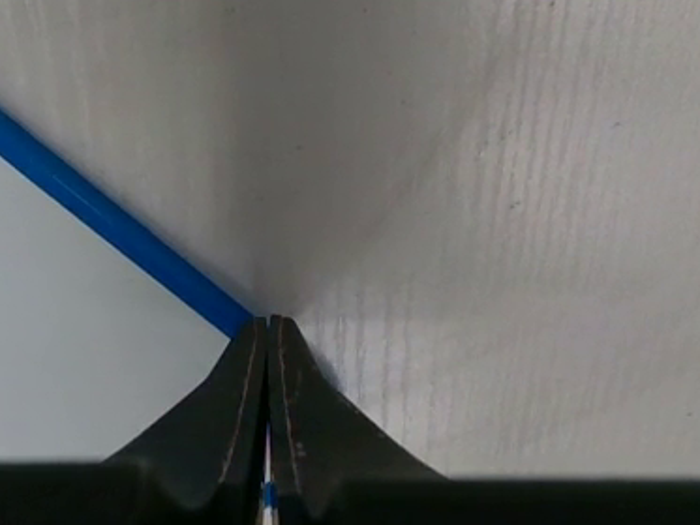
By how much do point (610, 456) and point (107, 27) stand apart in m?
0.140

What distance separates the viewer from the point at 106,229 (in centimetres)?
14.3

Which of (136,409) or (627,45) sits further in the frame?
(136,409)

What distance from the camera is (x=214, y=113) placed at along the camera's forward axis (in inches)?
5.16

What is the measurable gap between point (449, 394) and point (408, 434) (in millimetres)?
15

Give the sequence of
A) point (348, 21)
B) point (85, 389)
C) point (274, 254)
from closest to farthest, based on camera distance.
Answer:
point (348, 21) → point (274, 254) → point (85, 389)

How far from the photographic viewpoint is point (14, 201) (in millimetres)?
141

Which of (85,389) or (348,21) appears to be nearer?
(348,21)

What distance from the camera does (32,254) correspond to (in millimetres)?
147

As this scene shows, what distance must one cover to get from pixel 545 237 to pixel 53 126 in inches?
3.76

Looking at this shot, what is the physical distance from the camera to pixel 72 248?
0.479 ft

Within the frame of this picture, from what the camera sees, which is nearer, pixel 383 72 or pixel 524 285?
pixel 383 72

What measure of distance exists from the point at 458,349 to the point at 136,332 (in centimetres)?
7.0

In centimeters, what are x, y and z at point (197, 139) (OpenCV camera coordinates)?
(-2.8, -2.3, 13.4)

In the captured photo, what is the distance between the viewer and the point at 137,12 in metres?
0.122

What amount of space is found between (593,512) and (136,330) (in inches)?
5.35

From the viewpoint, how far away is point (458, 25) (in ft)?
0.401

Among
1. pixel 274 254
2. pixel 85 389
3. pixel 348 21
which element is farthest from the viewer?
pixel 85 389

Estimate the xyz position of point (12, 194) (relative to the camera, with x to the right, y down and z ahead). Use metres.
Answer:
(-0.067, -0.014, 0.140)

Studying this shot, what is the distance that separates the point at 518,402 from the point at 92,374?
9.6 centimetres

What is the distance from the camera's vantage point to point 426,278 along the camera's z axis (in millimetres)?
149

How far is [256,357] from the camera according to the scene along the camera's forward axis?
11.8cm

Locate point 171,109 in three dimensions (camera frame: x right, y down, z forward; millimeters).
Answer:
(-33, -28, 131)
